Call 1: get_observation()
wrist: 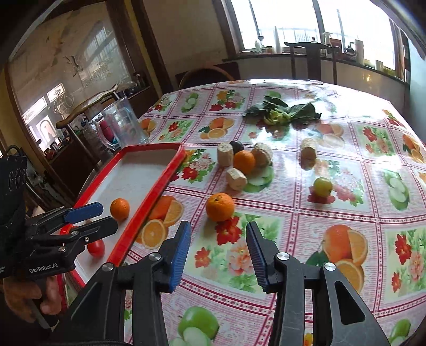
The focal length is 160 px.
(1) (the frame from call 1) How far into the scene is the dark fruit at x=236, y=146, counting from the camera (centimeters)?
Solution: approx. 26.3 cm
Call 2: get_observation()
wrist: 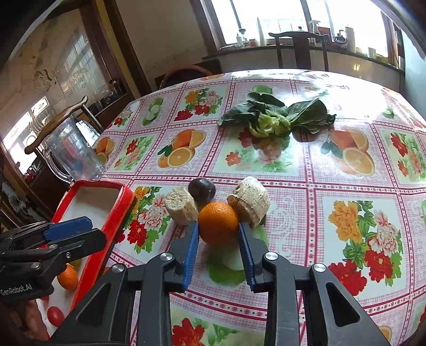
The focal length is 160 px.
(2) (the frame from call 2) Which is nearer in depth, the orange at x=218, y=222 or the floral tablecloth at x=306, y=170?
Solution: the orange
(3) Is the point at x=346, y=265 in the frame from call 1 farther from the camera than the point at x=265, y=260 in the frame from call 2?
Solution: yes
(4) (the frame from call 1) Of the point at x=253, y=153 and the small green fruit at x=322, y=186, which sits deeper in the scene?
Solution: the point at x=253, y=153
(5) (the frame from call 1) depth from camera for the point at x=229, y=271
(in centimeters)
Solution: approx. 15.4 cm
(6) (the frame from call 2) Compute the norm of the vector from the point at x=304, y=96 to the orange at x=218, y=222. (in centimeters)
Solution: approx. 26.9 cm
